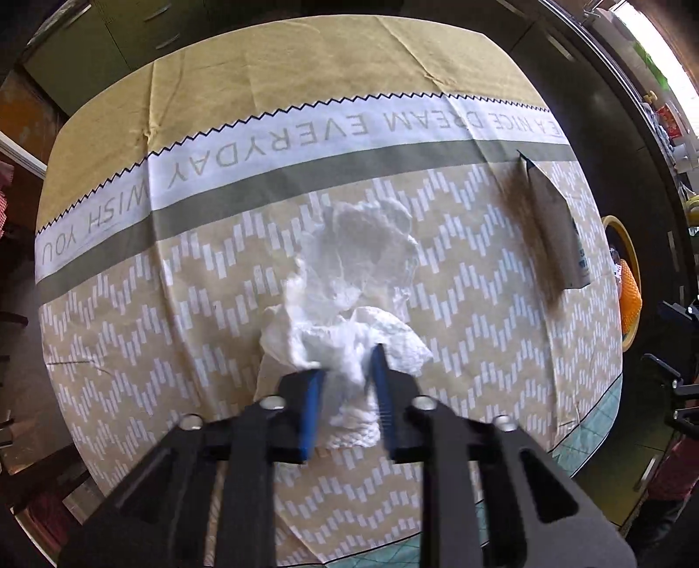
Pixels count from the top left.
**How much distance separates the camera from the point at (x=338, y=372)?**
10.8 centimetres

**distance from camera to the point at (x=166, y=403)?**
13.1 centimetres

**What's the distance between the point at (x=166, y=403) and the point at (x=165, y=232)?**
10.9 centimetres

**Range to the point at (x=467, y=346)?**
16.1 centimetres

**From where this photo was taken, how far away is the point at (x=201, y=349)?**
13.8 centimetres

